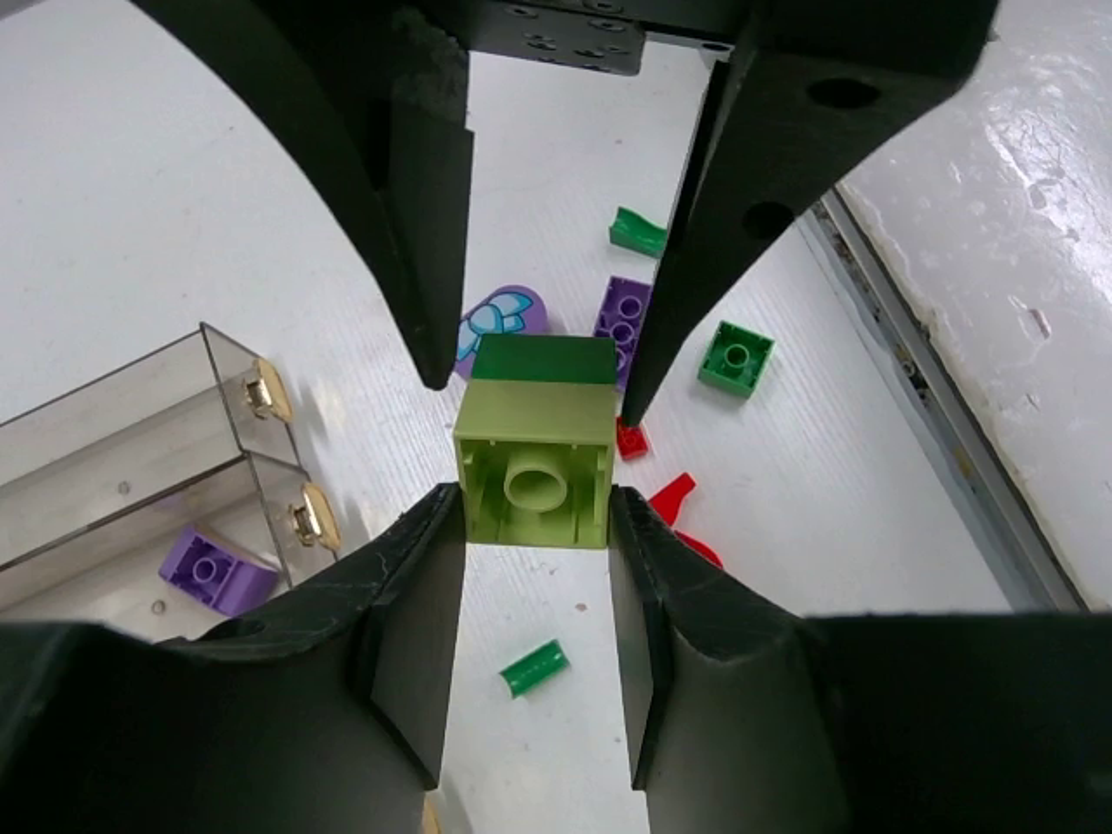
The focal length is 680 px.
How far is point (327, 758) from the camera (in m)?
0.063
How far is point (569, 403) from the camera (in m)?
0.141
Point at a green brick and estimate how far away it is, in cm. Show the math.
Location: (735, 360)
Edges: (723, 390), (747, 330)
Size in pixels = √((747 - 723)² + (390 - 330)²) = 65 px
Real size ≈ 3.7 cm
Distance from the camera = focal length · real size / size in pixels = 680 · 3.7 / 65 = 38.7 cm
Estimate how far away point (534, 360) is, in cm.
15.3
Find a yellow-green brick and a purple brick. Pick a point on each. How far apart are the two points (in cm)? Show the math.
Yellow-green brick: pixel (534, 438), depth ≈ 13.2 cm
Purple brick: pixel (202, 565), depth ≈ 38.1 cm
Difference in the image plane ≈ 21.2 cm
Depth difference = 38.1 - 13.2 = 24.9 cm
Straight-line distance = √(difference in the image plane² + depth difference²) = √(21.2² + 24.9²) = 32.7 cm
